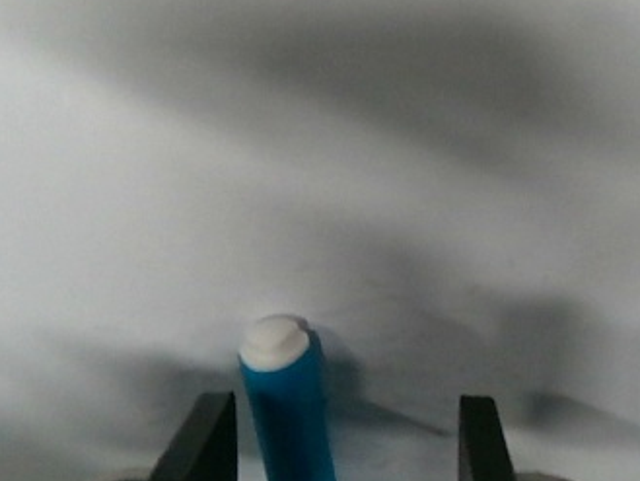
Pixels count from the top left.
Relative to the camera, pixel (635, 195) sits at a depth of 6.0 in.
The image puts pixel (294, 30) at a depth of 5.9 in.
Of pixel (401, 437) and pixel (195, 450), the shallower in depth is pixel (195, 450).
